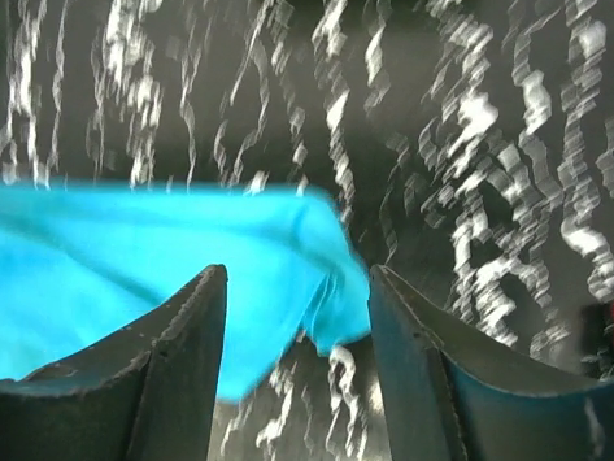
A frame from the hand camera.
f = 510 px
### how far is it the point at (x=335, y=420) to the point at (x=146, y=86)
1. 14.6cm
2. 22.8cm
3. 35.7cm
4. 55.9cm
3

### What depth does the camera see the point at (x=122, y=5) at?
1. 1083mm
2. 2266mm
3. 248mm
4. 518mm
4

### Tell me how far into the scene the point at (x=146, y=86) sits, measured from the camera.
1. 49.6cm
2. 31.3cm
1

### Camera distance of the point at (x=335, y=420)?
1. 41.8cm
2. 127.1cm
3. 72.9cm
1

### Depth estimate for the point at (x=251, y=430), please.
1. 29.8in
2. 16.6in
2

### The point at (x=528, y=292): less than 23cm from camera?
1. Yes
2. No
2

